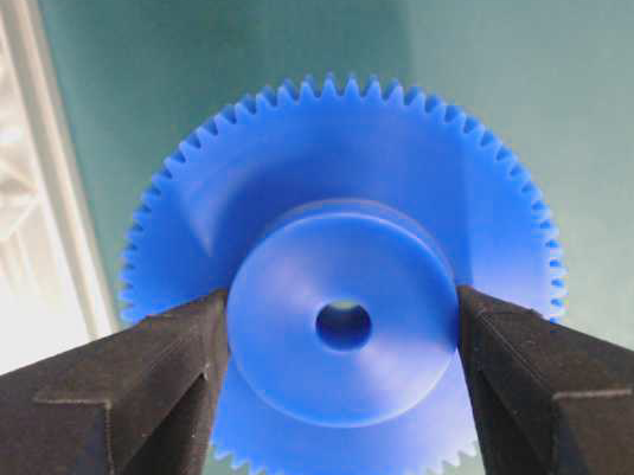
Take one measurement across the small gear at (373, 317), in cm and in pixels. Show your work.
Actual size: about 9.4 cm
Edges: (233, 105), (463, 452)
Size in the image = sqrt((463 - 233)^2 + (452 - 105)^2) = 416 px
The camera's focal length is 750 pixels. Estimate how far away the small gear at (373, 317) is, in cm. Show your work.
Depth = focal length * actual size / size in the image = 750 * 9.4 / 416 = 16.9 cm
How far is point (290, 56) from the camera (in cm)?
23.5
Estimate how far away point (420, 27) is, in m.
0.232
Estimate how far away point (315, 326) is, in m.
0.159
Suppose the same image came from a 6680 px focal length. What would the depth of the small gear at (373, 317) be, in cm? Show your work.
Depth = focal length * actual size / size in the image = 6680 * 9.4 / 416 = 150.9 cm
